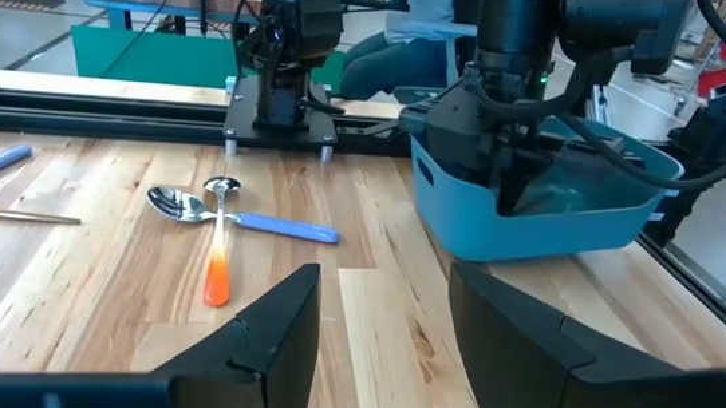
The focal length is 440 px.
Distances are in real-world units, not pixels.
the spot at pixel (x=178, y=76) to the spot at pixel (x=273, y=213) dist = 1144 mm
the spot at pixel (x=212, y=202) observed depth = 397 mm
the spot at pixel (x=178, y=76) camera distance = 1344 mm
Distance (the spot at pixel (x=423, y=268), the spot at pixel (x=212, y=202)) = 201 mm
